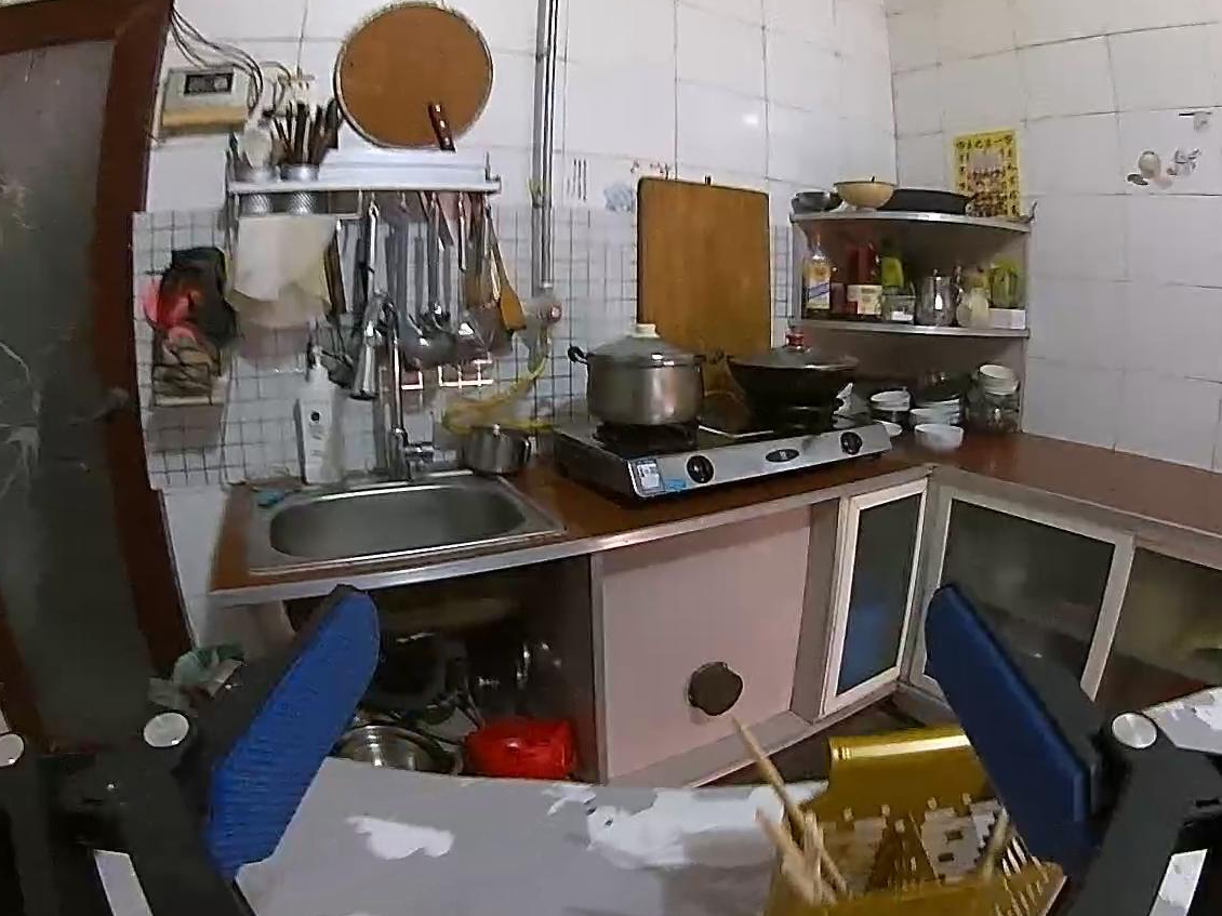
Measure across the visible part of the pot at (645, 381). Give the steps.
Real size ≈ 24.2 cm
Opposite edges: (587, 397), (701, 362)
Apparent size = √((701 − 587)² + (397 − 362)²) = 119 px
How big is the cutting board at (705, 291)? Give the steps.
Real size ≈ 46.9 cm
Opposite edges: (705, 184), (705, 354)
Apparent size = 354 − 184 = 170 px
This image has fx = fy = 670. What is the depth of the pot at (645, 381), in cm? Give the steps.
Depth = focal length × real size / apparent size = 670 × 24.2 / 119 = 136.3 cm
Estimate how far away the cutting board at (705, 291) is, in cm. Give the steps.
Depth = focal length × real size / apparent size = 670 × 46.9 / 170 = 184.8 cm
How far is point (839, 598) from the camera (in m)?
1.43
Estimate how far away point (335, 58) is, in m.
1.24
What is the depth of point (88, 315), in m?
1.04
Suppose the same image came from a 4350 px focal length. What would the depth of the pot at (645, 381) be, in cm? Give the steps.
Depth = focal length × real size / apparent size = 4350 × 24.2 / 119 = 884.6 cm
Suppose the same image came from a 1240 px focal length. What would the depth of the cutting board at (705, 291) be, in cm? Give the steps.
Depth = focal length × real size / apparent size = 1240 × 46.9 / 170 = 342.1 cm
